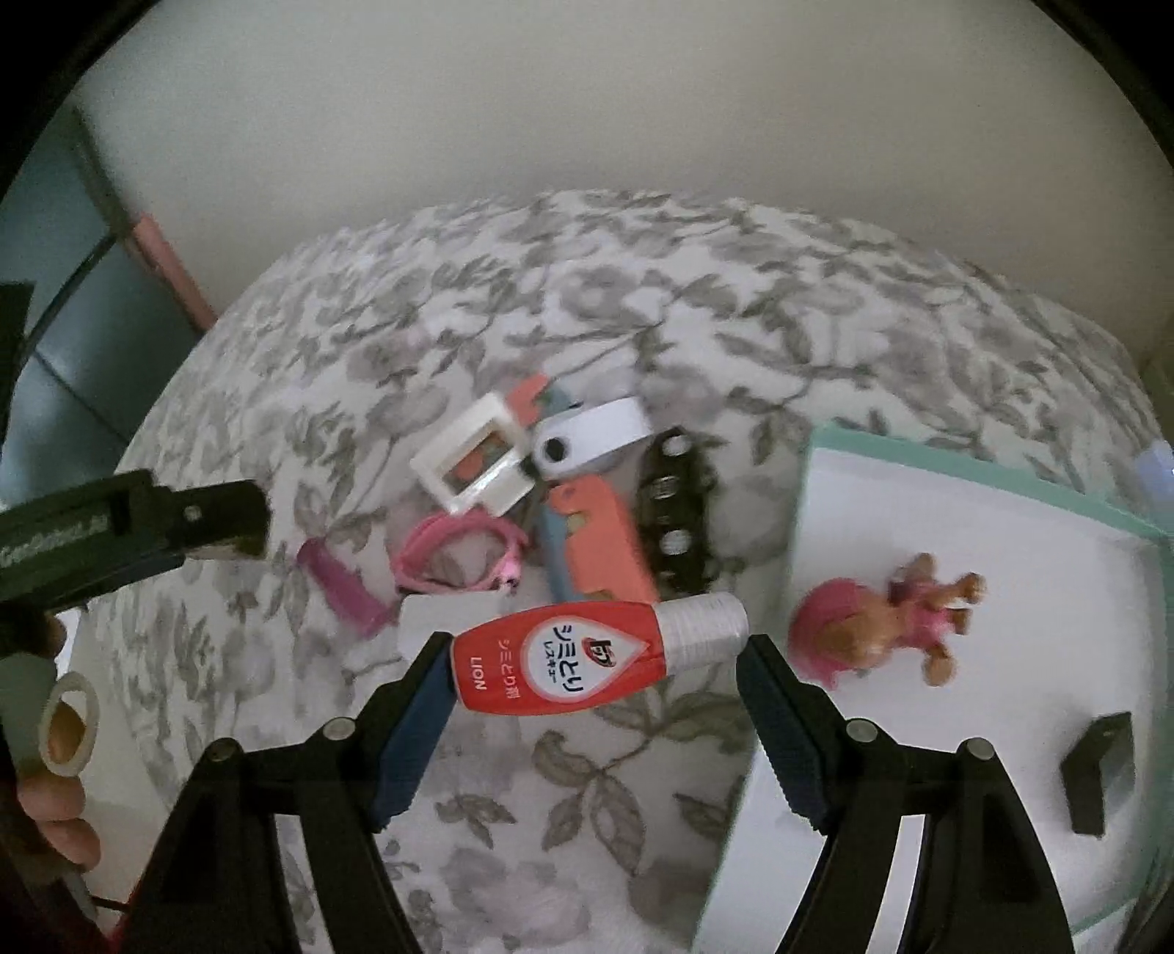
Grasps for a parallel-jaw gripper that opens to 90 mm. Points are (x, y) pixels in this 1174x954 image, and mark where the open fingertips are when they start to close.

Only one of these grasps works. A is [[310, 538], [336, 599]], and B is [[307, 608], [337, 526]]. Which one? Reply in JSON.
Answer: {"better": "B", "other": "finger_hits_object"}

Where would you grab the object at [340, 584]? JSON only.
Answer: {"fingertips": [[296, 608], [358, 528]]}

